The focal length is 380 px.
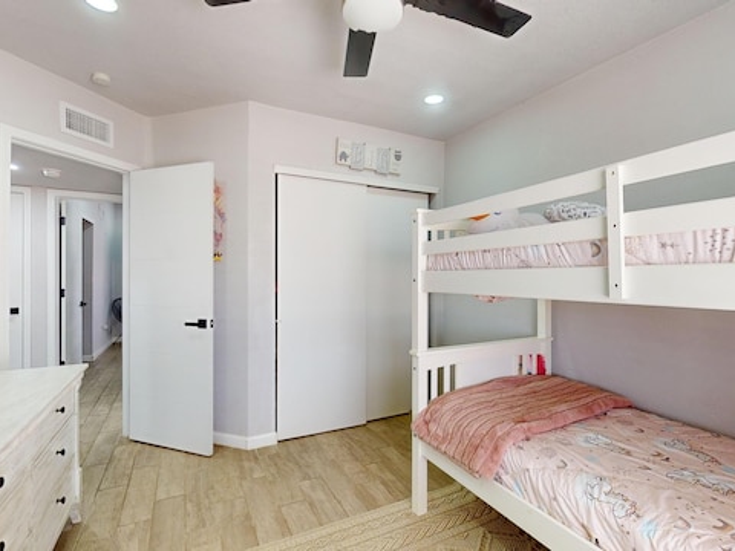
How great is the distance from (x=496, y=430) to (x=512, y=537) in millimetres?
623

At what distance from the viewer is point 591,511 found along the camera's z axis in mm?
1187

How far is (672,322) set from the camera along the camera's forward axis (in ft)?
6.19

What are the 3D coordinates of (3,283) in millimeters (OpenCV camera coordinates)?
(-1947, 45, 1941)

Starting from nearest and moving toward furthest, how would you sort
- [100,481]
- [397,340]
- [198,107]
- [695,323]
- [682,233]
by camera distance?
[682,233], [695,323], [100,481], [198,107], [397,340]

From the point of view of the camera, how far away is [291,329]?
2.82 meters

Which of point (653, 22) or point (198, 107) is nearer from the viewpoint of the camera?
point (653, 22)

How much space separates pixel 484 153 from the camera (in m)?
2.99

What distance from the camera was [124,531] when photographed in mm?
1746

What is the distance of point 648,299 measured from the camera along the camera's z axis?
44.4 inches

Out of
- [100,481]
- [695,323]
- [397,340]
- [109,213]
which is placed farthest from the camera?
[109,213]

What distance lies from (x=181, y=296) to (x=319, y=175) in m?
1.32

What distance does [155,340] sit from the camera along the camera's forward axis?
2.61 m

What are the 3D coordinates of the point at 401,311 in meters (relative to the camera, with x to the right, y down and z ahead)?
(0.30, 0.32, 3.34)

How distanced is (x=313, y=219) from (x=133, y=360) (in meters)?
1.65

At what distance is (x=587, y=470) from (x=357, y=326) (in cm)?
198

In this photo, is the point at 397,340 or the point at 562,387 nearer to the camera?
the point at 562,387

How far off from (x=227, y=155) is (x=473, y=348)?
210 centimetres

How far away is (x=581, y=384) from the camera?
7.12 ft

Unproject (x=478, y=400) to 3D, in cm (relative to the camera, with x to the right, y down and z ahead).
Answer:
(54, 61, 185)

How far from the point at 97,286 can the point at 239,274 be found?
14.3ft

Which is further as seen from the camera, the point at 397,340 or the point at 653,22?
the point at 397,340

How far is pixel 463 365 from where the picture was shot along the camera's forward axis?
208cm
